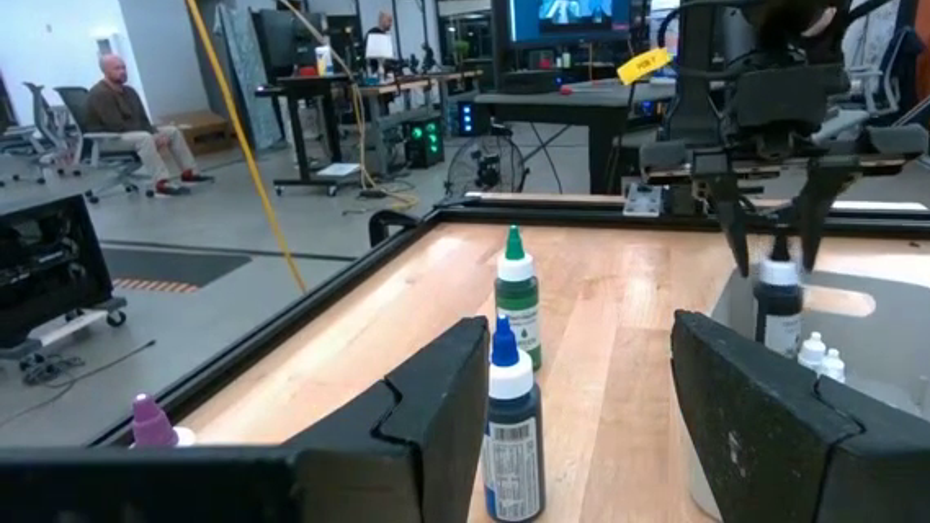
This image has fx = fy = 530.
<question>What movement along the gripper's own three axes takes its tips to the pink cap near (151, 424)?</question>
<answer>17 cm left, 10 cm down and 8 cm forward, relative to the hand.</answer>
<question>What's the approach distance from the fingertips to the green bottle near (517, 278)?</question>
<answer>27 cm or so.</answer>
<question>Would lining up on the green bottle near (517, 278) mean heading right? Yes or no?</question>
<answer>no</answer>
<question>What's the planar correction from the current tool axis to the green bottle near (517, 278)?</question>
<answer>To line the gripper up with the green bottle near (517, 278) in its own frame, it should move 2 cm left and 12 cm down.</answer>
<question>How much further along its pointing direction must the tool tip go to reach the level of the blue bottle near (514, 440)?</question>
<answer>Around 13 cm forward.</answer>
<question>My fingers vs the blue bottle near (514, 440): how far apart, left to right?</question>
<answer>Roughly 2 cm left.</answer>
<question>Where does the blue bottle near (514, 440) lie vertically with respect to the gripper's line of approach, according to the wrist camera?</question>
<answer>You need 14 cm down.</answer>
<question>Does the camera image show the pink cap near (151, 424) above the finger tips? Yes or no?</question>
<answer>No.</answer>
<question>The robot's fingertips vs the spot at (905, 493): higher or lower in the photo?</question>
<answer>In the photo, the robot's fingertips appear higher than the spot at (905, 493).</answer>
